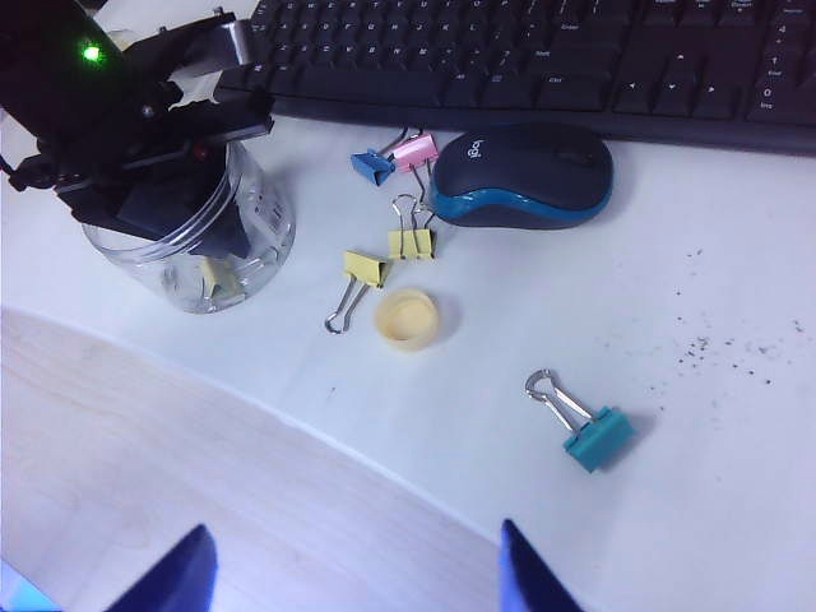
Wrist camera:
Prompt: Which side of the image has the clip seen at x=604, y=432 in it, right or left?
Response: right

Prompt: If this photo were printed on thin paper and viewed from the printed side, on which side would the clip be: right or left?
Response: right

